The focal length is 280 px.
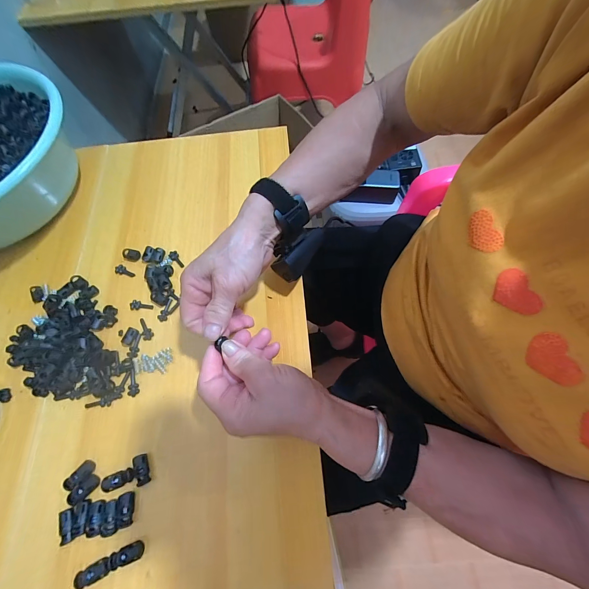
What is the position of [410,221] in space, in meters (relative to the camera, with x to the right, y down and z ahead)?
(0.191, -0.121, 0.458)

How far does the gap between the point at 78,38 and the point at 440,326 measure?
161.4 cm

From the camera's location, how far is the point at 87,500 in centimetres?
26.6

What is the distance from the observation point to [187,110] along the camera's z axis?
49.15 inches

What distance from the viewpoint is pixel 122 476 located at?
273mm

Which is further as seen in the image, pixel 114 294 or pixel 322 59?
pixel 322 59

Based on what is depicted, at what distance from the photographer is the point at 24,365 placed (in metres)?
0.321

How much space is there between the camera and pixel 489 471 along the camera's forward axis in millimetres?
208

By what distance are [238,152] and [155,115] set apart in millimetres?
1389

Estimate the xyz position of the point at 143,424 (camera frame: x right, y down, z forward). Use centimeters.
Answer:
(-15.9, 13.7, 29.3)

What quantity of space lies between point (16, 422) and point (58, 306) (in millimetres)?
133

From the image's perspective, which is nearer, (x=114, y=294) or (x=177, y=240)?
(x=114, y=294)

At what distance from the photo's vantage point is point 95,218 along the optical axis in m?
0.405

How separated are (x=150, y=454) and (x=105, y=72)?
1.609m

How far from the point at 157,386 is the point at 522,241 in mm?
353

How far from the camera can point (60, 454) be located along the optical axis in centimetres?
28.8

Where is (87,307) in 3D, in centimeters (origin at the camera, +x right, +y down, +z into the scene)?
(-25.6, 1.7, 34.4)

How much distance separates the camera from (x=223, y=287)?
23.9 cm

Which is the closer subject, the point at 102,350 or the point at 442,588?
the point at 102,350

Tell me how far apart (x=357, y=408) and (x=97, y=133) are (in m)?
1.106

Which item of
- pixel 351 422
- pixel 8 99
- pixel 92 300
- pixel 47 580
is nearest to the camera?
pixel 351 422

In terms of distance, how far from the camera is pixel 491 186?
7.38 inches

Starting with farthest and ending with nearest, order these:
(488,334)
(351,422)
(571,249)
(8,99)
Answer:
(8,99) → (351,422) → (488,334) → (571,249)
